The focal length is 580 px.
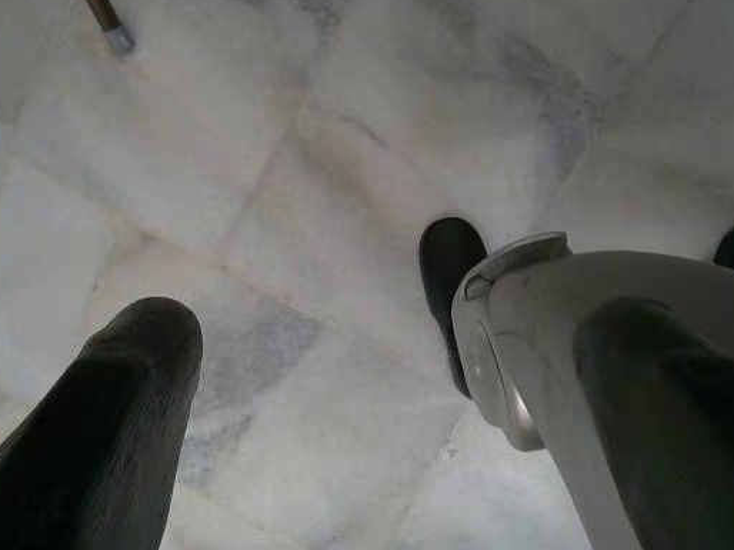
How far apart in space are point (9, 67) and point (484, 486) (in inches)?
26.39

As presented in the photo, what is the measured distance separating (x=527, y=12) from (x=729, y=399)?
57.6cm

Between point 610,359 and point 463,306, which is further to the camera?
point 463,306

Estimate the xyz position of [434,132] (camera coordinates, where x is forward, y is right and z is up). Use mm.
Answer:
(580, 68, 142)

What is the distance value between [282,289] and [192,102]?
0.700 feet

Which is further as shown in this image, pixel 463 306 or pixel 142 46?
pixel 142 46

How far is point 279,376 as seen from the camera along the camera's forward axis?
24.04 inches

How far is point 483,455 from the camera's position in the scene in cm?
60.1

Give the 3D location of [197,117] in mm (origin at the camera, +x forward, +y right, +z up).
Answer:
(591, -174, 162)

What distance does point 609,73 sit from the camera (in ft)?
1.86

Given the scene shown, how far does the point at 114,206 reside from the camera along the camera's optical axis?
60.4 centimetres

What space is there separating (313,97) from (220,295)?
225 mm

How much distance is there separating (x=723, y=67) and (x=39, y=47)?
0.68 metres

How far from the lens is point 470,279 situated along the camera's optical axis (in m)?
0.29

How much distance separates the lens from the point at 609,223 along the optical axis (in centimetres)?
57.8

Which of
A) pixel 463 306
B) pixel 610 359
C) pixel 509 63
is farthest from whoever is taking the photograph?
pixel 509 63

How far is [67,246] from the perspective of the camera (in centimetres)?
61.2

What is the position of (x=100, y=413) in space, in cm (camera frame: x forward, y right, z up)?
(6.5, -3.1, -1.6)

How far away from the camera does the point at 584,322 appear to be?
0.340ft

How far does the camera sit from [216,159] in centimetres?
59.4

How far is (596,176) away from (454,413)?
0.28m

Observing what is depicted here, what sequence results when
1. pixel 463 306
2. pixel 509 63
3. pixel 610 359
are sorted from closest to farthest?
pixel 610 359 < pixel 463 306 < pixel 509 63
